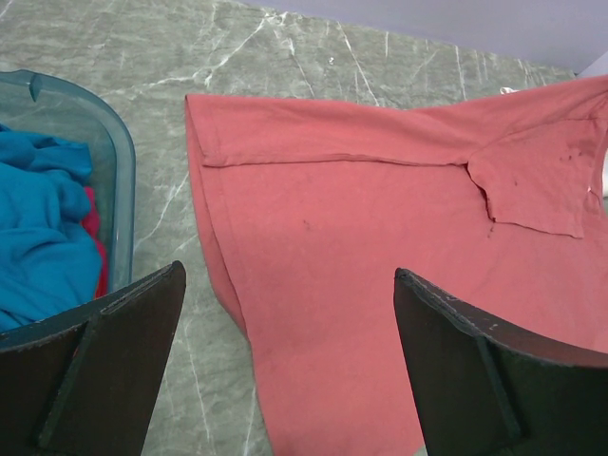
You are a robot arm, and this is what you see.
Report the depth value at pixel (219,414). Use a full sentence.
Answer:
Measured from the camera, pixel (219,414) is 308 millimetres away.
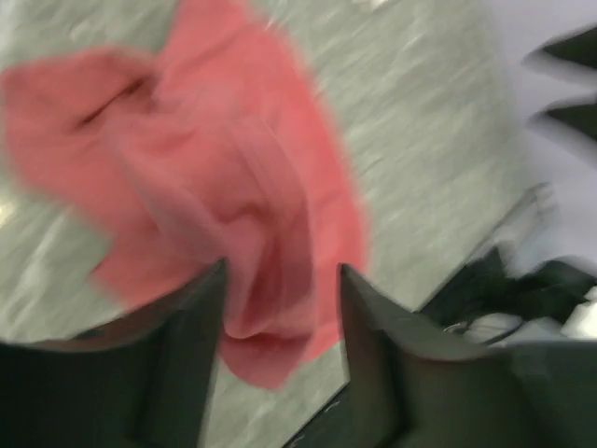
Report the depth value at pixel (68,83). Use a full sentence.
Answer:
Measured from the camera, pixel (68,83) is 254 millimetres away.
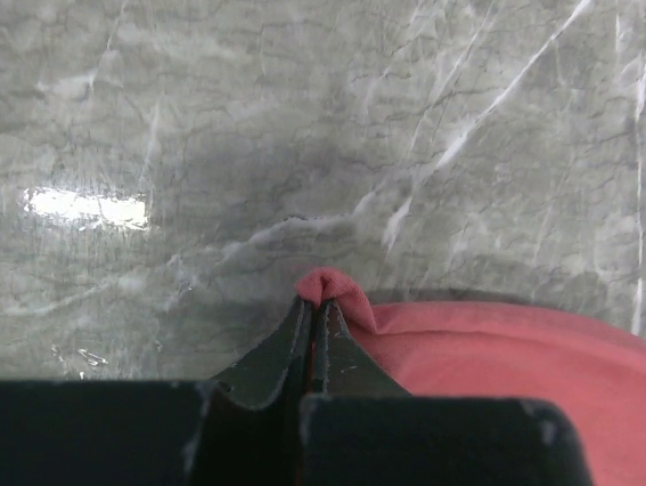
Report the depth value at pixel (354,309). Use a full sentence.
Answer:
Measured from the camera, pixel (354,309) is 166 millimetres away.
